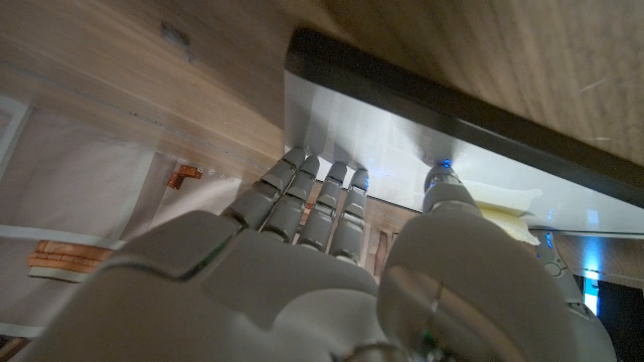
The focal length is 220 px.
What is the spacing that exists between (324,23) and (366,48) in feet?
0.074

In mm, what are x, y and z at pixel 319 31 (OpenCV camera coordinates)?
(-3, -70, 107)

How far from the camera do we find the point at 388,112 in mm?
112

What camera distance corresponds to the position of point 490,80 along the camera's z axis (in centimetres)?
10.8

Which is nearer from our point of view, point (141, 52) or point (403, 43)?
point (403, 43)

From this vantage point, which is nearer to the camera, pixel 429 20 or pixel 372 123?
pixel 429 20

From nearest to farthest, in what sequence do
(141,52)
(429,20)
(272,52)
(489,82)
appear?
(429,20)
(489,82)
(272,52)
(141,52)

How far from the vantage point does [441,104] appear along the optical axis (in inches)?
4.35

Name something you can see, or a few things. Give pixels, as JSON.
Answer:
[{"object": "whiteboard", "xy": [403, 136]}, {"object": "sponge", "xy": [503, 215]}]

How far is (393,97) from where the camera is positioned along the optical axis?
0.351 ft

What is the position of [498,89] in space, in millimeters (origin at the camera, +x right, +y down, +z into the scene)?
(87, -46, 112)

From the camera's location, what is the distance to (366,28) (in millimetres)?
100

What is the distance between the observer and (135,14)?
13.6cm

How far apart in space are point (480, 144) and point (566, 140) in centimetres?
5.0

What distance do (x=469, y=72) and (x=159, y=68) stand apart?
0.234 metres

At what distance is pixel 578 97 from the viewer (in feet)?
0.341

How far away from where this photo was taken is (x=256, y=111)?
22.1 centimetres

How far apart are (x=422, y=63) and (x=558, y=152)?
3.51 inches
